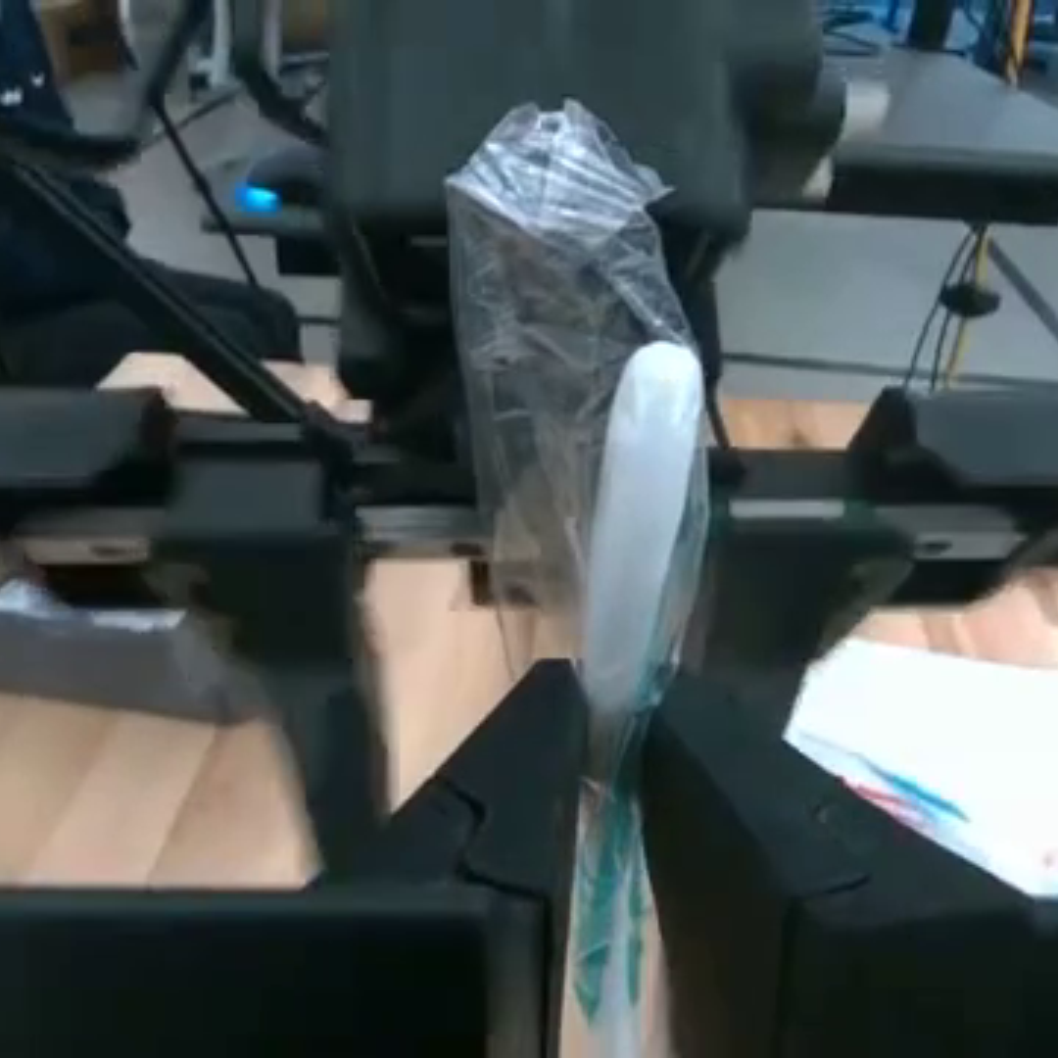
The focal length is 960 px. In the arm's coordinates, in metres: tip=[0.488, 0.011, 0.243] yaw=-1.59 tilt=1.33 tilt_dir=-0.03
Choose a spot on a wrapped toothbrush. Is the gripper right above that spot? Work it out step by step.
Wrapped toothbrush: at (618, 589)
Going straight down, the gripper lands at: (625, 696)
Offset right in the picture ≈ -0.003 m
Offset up in the picture ≈ -0.004 m
Picture right, in the arm's axes = (cos(yaw), sin(yaw)) = (cos(-1.59), sin(-1.59)) = (-0.019, -1.000)
Picture up, in the arm's axes = (-sin(yaw), cos(yaw)) = (1.000, -0.019)
Move = offset right × picture right + offset up × picture up = -0.003 × (-0.019, -1.000) + (-0.004) × (1.000, -0.019) = (-0.004, 0.003) m
Goal = tip + move = (0.488, 0.011) + (-0.004, 0.003) = (0.484, 0.014) m
Distance to move = √((-0.004)² + 0.003²) = 0.005 m
Lined up (within 0.02 m)? 0.005 < 0.02, so yes
